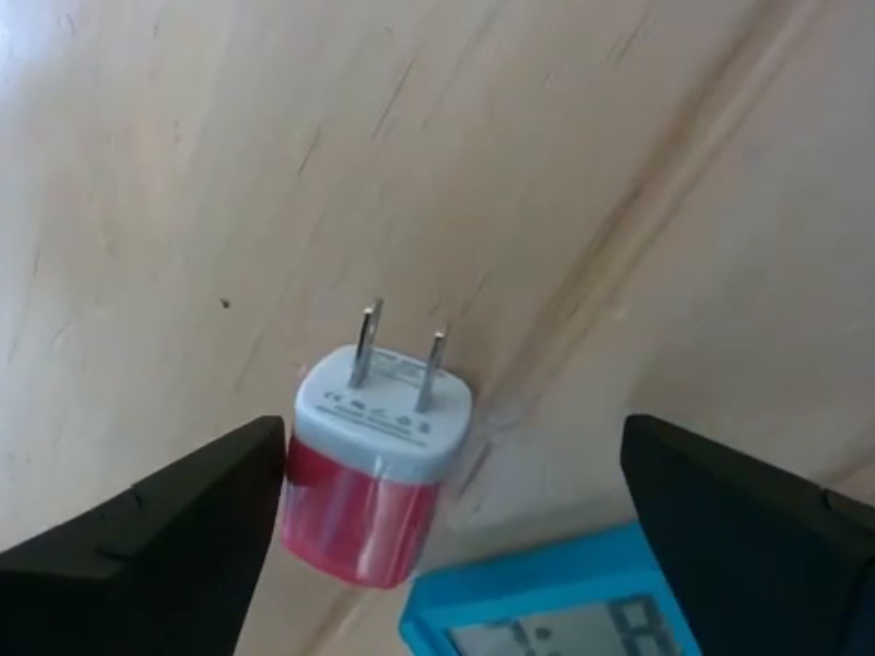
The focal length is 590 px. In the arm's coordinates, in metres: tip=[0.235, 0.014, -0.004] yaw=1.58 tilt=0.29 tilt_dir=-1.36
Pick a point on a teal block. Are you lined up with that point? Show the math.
Teal block: at (555, 611)
Spot straight below the gripper: (457, 436)
Gap right in the image: about 0.022 m
Gap up in the image: about -0.038 m
Image right, in the arm's axes = (cos(yaw), sin(yaw)) = (cos(1.58), sin(1.58)) = (-0.009, 1.000)
Image up, in the arm's axes = (-sin(yaw), cos(yaw)) = (-1.000, -0.009)
Move = gap right * image right + gap up * image up = 0.022 * (-0.009, 1.000) + (-0.038) * (-1.000, -0.009) = (0.038, 0.022) m
New position = tip + move = (0.235, 0.014) + (0.038, 0.022) = (0.273, 0.036) m
Length of the move = sqrt(0.038^2 + 0.022^2) = 0.044 m
Lined up (within 0.02 m)? 0.044 >= 0.02, so no
